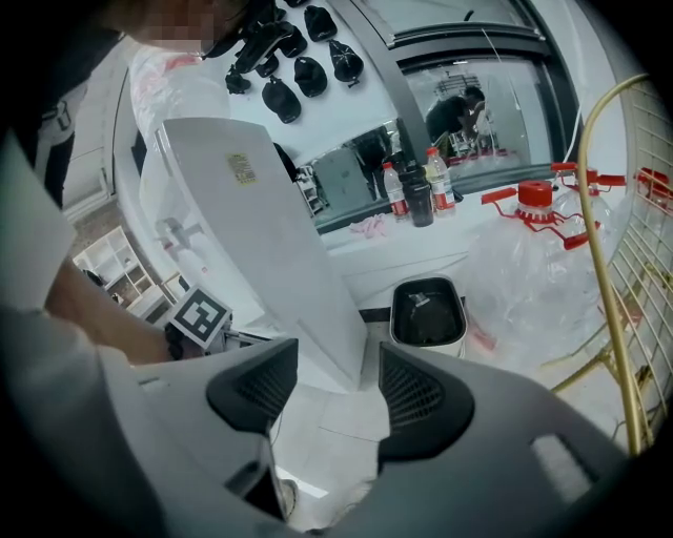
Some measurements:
Pick the nearer of the spot at pixel (232, 169) and the spot at pixel (408, 322).
The spot at pixel (232, 169)
Give the depth of the spot at pixel (422, 223) relative to the camera.
49.0 centimetres
Could you estimate how far the spot at pixel (235, 269) is from the camera?
23.0 centimetres
the camera and the spot at pixel (361, 413) less than 90 centimetres apart? Return a boolean.
True
For the log: distance between the spot at pixel (408, 322) and the spot at pixel (361, 413)?
34.7 centimetres
Give me the depth of the spot at pixel (373, 294).
62.9 centimetres
